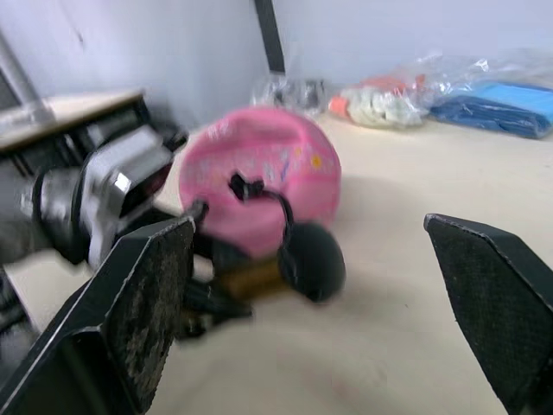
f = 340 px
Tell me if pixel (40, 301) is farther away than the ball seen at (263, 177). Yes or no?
Yes.
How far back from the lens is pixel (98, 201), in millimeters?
Somewhere near 199 millimeters.
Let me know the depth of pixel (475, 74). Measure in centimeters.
The depth is 59.0 centimeters.
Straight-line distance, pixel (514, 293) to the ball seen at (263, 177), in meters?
Straight line: 0.278 meters.
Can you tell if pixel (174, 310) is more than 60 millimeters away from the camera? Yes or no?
Yes.
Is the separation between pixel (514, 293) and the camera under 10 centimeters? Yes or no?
Yes.
